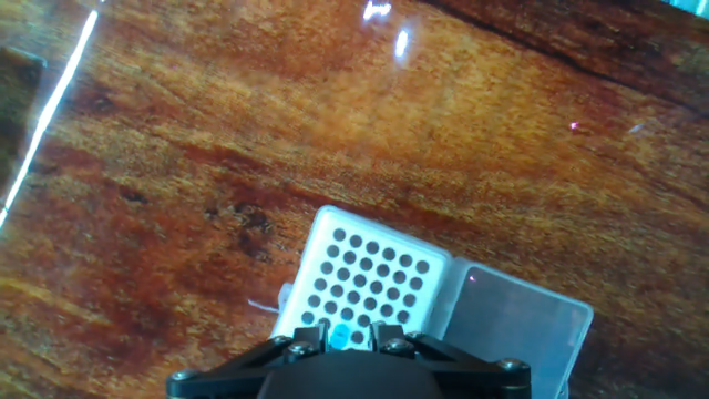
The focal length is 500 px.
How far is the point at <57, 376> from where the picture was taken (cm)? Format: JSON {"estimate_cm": 35.4}
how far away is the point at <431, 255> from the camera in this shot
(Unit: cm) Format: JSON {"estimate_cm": 29.3}
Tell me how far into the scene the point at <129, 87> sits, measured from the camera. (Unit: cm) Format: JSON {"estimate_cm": 35.6}
